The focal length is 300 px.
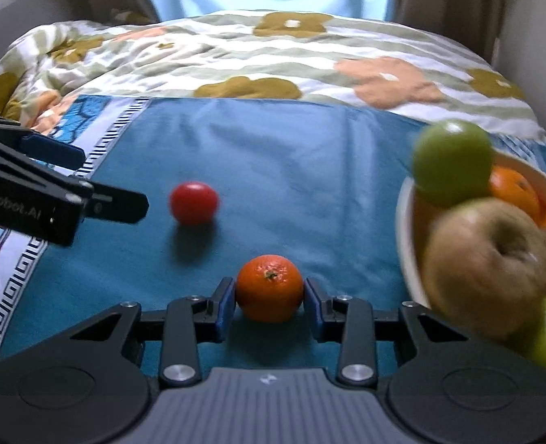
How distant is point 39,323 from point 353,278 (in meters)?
0.222

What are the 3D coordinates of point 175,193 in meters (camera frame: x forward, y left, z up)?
(0.195, 0.065, 0.019)

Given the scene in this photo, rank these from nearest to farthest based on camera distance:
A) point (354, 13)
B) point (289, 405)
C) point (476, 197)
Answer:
point (289, 405) → point (476, 197) → point (354, 13)

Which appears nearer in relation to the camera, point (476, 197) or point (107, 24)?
point (476, 197)

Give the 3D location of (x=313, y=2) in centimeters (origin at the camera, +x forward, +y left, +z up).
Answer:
(119.0, -20.5, 106.4)

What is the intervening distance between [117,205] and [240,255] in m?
0.086

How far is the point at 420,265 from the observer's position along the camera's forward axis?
0.146 m

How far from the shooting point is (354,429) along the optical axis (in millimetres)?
42

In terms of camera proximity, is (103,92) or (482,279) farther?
(103,92)

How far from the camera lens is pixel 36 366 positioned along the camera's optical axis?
0.154 feet

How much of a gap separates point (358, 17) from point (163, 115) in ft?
4.579

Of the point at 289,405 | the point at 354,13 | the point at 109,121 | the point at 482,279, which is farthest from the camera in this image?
the point at 354,13

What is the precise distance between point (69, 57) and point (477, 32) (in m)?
1.733

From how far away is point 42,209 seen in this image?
0.269 ft

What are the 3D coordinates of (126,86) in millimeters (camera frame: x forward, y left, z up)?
(760, 432, 397)

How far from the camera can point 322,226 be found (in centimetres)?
20.6

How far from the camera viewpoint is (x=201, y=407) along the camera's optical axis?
0.048m

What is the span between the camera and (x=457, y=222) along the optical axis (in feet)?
0.421

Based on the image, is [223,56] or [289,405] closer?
[289,405]

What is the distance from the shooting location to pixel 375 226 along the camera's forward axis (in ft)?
0.663

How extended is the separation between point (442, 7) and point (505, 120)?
78.9 cm

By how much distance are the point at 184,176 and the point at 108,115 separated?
169 millimetres

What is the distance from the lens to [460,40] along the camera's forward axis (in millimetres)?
1013
